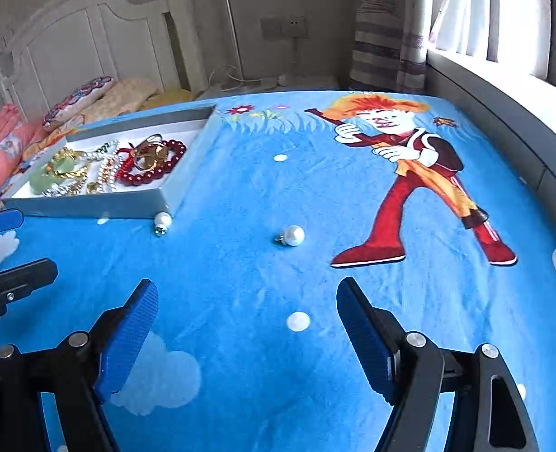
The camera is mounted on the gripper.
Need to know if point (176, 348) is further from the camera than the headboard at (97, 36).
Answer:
no
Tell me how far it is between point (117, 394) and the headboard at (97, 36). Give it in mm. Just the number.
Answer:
1409
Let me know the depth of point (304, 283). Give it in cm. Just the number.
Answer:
17
